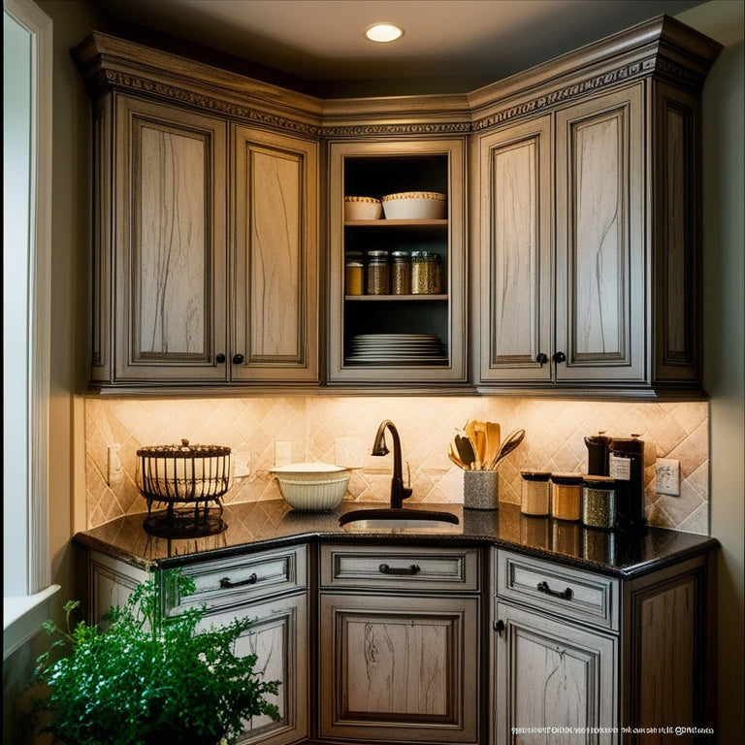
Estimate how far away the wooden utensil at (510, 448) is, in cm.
271.9
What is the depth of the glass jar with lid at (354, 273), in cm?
276.4
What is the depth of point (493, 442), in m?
2.76
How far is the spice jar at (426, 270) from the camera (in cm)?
273.2
